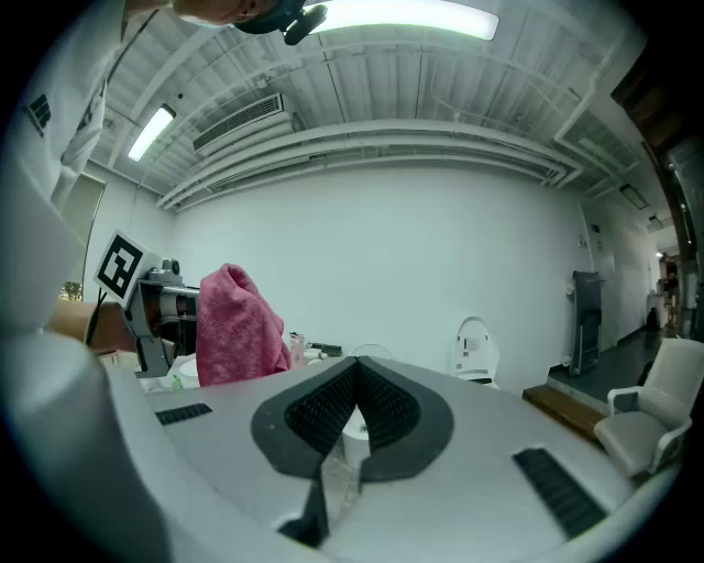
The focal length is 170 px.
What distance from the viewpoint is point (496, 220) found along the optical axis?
1347 mm

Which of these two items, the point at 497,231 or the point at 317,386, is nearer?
the point at 317,386

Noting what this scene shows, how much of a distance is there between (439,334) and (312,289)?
1239mm

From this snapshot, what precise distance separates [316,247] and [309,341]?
92.5 centimetres

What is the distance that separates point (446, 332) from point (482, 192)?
148.5 centimetres

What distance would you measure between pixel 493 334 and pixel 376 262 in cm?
124.1

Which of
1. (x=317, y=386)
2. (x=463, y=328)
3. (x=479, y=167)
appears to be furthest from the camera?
(x=479, y=167)

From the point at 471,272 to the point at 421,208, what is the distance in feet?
2.51

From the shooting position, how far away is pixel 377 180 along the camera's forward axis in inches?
63.35

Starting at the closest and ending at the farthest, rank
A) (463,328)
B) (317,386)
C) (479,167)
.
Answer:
(317,386) < (463,328) < (479,167)

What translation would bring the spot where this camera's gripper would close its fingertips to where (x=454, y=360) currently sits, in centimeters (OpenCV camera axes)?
(81.8, 64.4, 105.3)

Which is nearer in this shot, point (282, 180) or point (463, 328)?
point (463, 328)

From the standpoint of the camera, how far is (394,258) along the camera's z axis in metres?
1.48

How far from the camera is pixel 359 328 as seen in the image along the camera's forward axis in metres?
1.45

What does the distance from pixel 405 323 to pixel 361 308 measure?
41.3 centimetres

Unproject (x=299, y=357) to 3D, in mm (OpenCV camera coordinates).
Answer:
(-387, 569, 1040)

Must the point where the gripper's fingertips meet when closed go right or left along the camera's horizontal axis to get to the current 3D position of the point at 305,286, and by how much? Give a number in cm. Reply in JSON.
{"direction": "left", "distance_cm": 49.5}

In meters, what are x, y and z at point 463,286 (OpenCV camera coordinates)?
(0.968, 0.100, 1.342)

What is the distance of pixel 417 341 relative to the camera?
53.16 inches

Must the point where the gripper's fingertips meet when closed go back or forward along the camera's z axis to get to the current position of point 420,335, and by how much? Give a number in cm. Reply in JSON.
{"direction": "forward", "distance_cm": 124.5}

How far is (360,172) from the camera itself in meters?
1.66

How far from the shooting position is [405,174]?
1568mm

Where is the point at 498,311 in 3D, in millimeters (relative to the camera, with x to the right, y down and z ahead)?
(1327, 339, 1245)

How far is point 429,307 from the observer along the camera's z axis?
4.502 ft

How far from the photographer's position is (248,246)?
180.6 cm

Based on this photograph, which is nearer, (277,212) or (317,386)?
(317,386)

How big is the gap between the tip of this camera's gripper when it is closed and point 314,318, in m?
1.52
